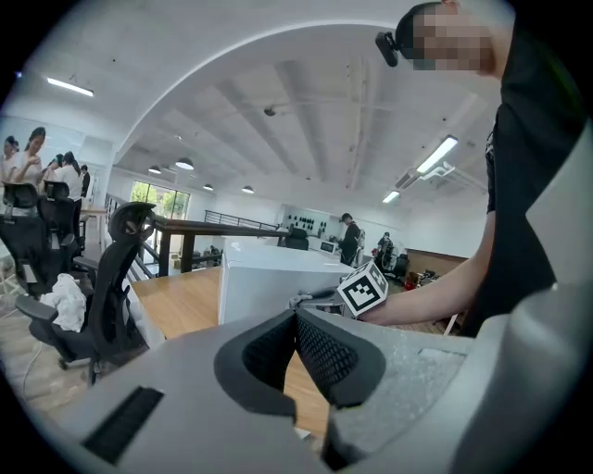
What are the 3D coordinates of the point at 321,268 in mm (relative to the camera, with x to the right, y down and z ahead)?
(81, 89, 423)

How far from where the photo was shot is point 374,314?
0.781ft

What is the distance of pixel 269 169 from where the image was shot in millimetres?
5772

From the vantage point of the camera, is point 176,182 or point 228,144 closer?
point 228,144

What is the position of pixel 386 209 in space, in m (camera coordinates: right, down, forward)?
(3.449, -1.119, 4.740)

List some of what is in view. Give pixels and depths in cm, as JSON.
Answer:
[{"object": "microwave", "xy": [270, 277], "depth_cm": 29.8}]

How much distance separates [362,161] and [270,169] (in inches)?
152.21

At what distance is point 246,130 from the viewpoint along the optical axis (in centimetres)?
333.8

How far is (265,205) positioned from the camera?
5.81 m

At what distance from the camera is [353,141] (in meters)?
2.93

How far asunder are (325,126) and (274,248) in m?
3.49

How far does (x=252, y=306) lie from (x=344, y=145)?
4189 mm

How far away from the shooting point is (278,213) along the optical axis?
5704 millimetres

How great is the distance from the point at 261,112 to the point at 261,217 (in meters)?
3.86

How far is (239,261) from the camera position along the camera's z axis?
28.9 cm

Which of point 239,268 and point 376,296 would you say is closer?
point 376,296

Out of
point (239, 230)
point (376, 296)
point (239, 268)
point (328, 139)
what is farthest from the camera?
point (328, 139)

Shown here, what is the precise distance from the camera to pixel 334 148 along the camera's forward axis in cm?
350.1
